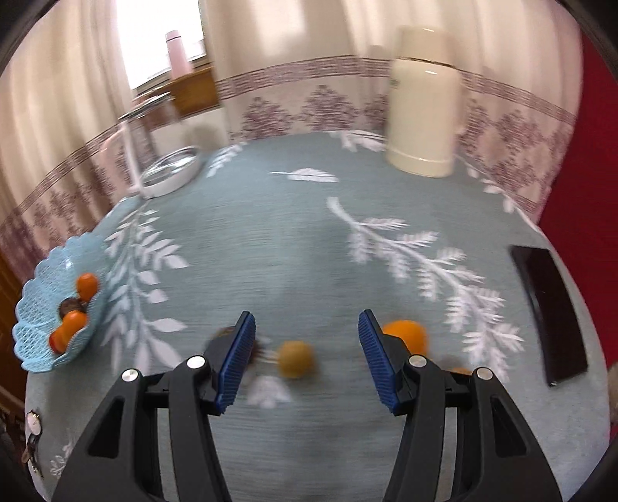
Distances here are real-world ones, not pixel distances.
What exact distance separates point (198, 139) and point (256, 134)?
0.635 feet

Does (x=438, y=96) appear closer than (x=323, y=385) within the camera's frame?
No

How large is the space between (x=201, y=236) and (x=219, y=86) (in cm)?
37.8

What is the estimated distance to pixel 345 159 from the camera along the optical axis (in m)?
0.377

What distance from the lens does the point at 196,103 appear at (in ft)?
1.595

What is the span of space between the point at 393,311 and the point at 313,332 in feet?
0.222

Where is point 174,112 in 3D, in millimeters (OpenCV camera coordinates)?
(-254, -273, 346)

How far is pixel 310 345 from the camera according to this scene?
0.172 metres

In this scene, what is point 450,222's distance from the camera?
0.245 m

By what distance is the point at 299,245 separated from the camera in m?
0.246

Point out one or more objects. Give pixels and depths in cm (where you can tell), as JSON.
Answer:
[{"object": "round orange fruit", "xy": [404, 334]}, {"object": "small brownish-yellow round fruit", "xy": [296, 358], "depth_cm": 14.7}, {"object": "cream-coloured flask", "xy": [423, 104], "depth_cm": 25.6}]

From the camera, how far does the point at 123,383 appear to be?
5.3 centimetres

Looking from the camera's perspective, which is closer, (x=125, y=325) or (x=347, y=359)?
(x=347, y=359)

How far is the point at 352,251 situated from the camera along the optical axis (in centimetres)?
23.1

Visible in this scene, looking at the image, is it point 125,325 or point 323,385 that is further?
point 125,325

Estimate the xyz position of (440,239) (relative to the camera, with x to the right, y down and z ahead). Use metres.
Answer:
(0.144, -0.016, 0.228)

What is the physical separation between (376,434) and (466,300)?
0.136m

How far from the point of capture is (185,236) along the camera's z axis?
284mm
